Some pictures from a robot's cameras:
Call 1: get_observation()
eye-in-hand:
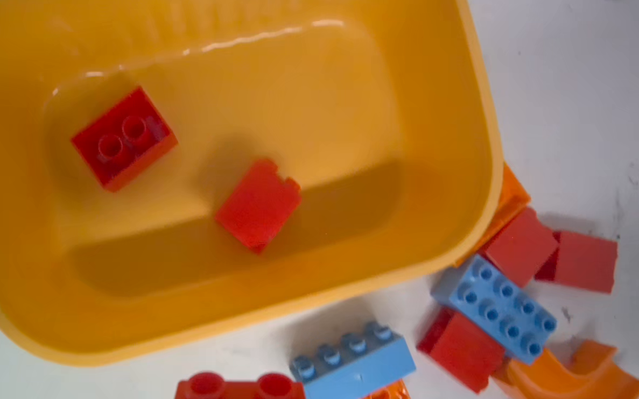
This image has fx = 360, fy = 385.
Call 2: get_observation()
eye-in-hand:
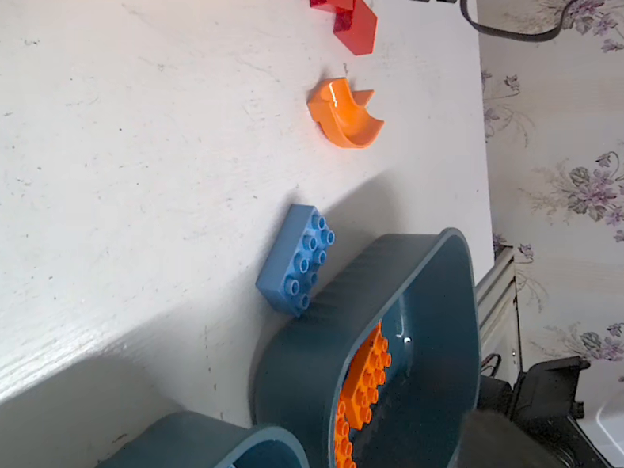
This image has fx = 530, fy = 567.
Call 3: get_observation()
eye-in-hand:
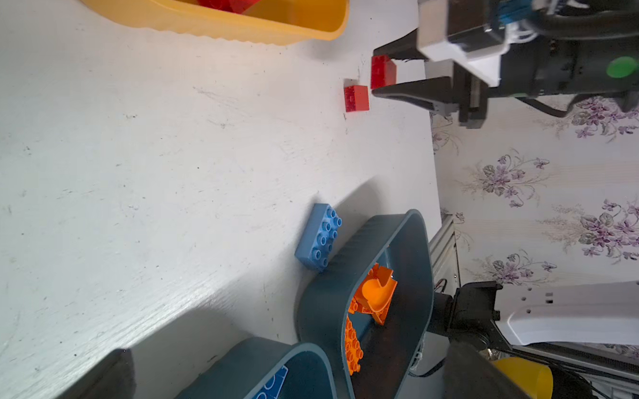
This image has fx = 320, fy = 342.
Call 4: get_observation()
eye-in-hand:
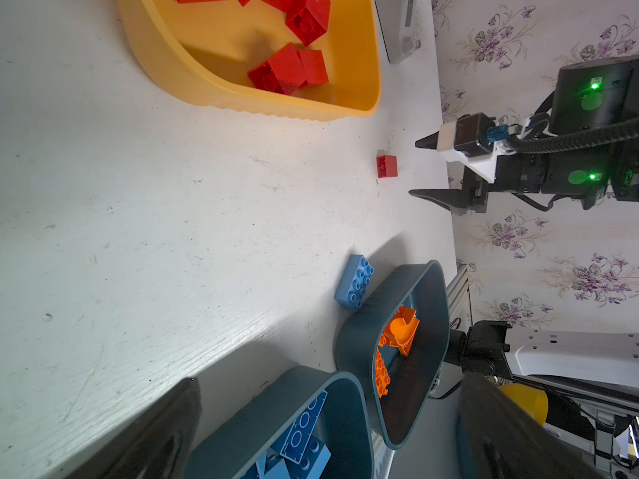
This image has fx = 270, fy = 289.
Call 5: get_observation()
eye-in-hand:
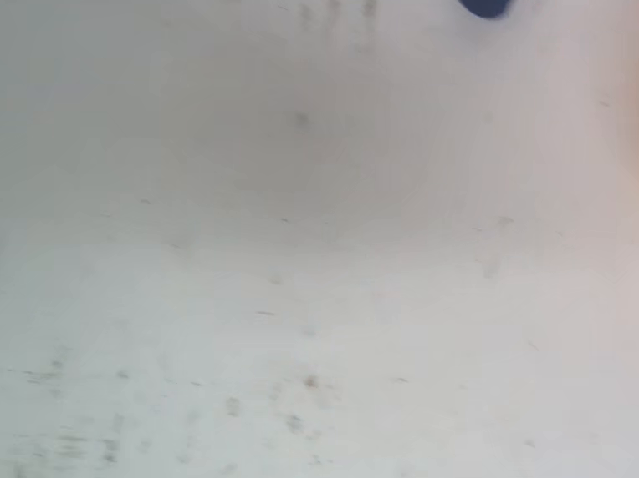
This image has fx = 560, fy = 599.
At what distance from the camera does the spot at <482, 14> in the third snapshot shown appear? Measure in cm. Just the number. 19.8
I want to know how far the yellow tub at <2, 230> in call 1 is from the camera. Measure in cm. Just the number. 14.3
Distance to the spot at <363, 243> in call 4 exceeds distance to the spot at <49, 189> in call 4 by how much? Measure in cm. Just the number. 22.7
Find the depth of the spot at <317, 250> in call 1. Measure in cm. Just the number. 22.7
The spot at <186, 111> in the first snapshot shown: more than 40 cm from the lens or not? nope
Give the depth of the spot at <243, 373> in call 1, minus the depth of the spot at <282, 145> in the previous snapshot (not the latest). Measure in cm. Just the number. -7.4
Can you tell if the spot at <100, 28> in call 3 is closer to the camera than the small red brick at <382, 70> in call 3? yep
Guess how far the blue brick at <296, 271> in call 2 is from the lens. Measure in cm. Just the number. 36.2
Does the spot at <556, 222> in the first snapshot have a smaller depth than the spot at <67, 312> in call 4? nope
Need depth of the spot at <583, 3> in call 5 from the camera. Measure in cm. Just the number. 23.7
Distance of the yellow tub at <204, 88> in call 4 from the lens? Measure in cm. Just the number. 17.8
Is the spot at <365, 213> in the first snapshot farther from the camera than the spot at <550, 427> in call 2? nope
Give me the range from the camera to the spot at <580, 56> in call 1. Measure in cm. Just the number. 29.8
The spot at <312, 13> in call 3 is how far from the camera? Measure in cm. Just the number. 32.1
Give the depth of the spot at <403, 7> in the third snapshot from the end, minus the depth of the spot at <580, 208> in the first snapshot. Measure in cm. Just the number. 31.2
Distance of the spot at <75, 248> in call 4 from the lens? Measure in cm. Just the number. 17.1
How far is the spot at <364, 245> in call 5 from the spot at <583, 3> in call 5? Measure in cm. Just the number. 14.5
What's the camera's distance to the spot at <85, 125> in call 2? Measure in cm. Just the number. 23.5
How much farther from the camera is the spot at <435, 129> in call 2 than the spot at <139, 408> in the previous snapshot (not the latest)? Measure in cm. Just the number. 40.8
